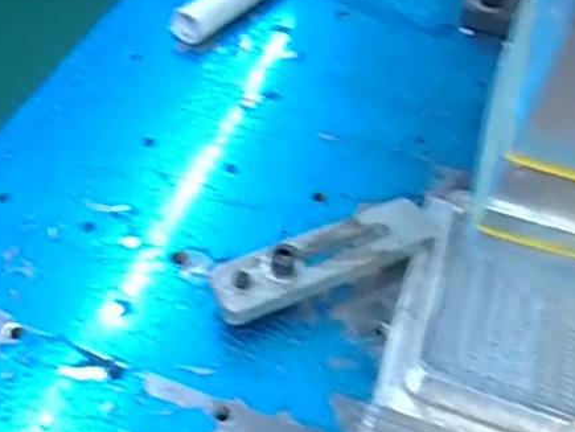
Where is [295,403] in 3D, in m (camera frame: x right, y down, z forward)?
(0.004, 0.095, 0.398)

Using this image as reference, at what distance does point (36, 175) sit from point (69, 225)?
47 mm

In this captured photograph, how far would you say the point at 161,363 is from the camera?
0.403 metres

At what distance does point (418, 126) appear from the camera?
538 millimetres

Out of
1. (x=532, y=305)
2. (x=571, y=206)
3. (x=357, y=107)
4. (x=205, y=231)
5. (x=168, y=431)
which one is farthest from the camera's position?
(x=357, y=107)

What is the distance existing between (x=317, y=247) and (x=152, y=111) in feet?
0.565

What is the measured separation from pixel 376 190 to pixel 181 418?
19.5 centimetres

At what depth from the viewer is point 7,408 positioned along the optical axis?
379 millimetres

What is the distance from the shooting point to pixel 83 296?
0.426 metres

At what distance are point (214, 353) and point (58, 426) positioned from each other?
3.39 inches

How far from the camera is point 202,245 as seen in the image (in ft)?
1.498

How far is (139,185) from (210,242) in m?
0.065

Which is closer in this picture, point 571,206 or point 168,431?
point 571,206

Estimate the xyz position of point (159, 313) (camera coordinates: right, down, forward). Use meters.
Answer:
(-0.070, 0.053, 0.423)

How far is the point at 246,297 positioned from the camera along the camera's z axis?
1.335ft

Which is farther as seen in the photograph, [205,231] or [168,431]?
[205,231]

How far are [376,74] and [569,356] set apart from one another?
0.837 ft

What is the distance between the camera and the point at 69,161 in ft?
1.599

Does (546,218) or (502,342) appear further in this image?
(502,342)

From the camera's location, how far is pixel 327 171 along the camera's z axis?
507 mm

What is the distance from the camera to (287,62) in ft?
1.880

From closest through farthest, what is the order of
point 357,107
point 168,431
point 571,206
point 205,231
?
1. point 571,206
2. point 168,431
3. point 205,231
4. point 357,107

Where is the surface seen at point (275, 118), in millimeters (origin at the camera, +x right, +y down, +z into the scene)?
(-8, -68, 538)
